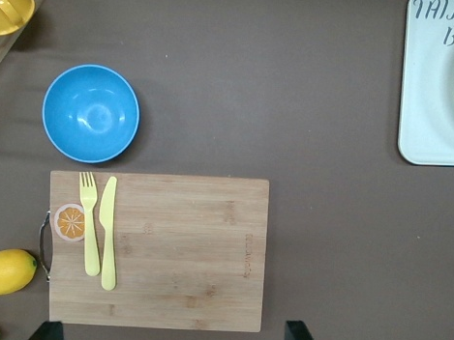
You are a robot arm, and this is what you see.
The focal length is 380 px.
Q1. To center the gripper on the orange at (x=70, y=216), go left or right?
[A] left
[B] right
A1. [A] left

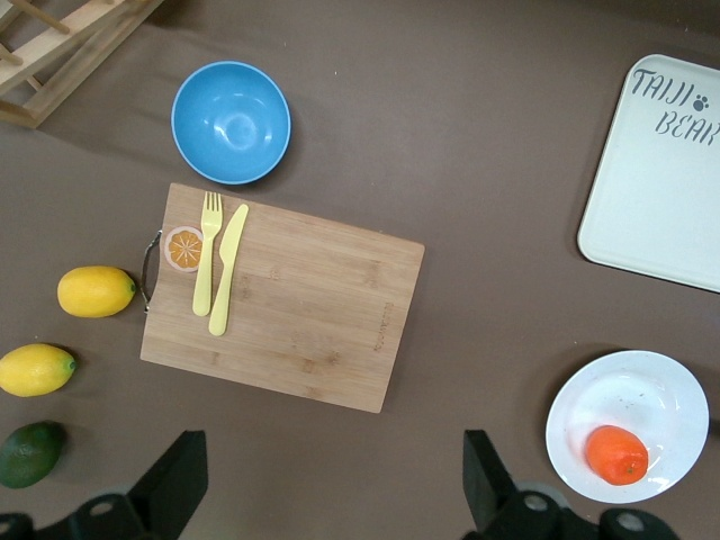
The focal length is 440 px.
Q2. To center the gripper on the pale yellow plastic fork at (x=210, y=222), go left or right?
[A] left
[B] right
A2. [A] left

